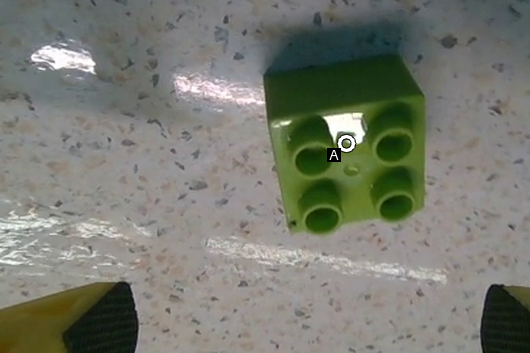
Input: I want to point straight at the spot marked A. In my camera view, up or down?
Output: up
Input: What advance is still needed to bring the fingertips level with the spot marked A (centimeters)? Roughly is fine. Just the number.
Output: 2
